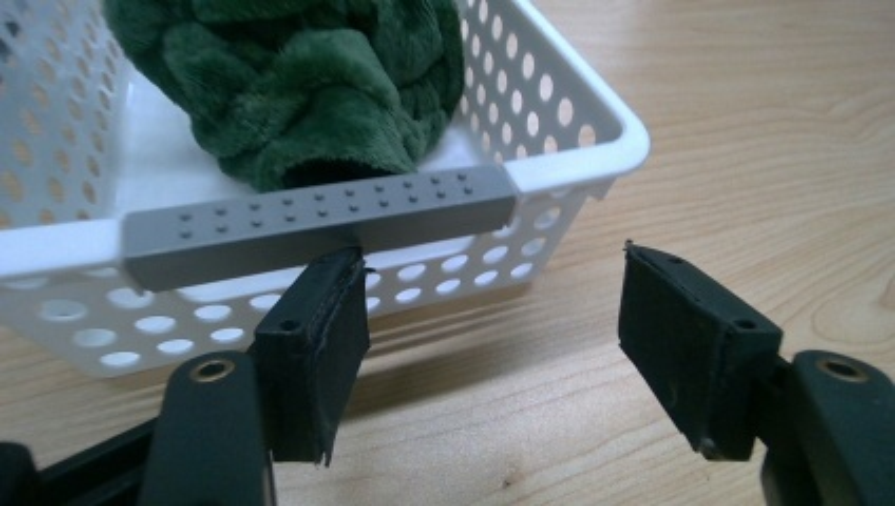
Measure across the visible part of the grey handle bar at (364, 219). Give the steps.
Real size ≈ 8.0 cm
Edge pixels: (121, 255), (515, 197)
Size in the image = √((515 − 121)² + (255 − 197)²) = 398 px
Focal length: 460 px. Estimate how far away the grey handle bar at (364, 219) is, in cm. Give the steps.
Depth = focal length × real size / size in the image = 460 × 8.0 / 398 = 9.2 cm
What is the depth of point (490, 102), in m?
0.196
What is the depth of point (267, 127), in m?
0.171
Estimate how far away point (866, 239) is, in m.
0.221
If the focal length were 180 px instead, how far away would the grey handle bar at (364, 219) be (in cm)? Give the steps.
Depth = focal length × real size / size in the image = 180 × 8.0 / 398 = 3.6 cm
